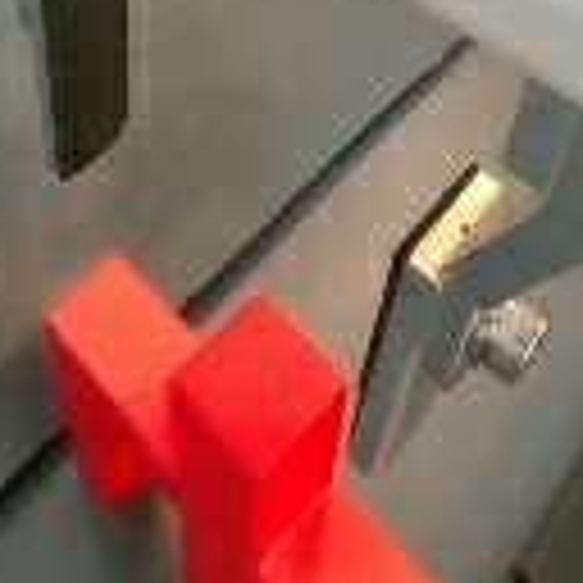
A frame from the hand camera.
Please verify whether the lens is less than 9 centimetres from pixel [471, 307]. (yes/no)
no
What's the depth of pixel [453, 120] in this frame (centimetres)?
The camera is 38.8 centimetres from pixel [453, 120].
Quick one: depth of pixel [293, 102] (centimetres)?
I'd say 34.3 centimetres.
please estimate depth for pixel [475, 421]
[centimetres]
It's about 29.1 centimetres away.
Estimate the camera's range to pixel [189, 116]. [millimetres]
308 millimetres or so.
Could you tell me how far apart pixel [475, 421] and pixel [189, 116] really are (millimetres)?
About 150 millimetres apart.
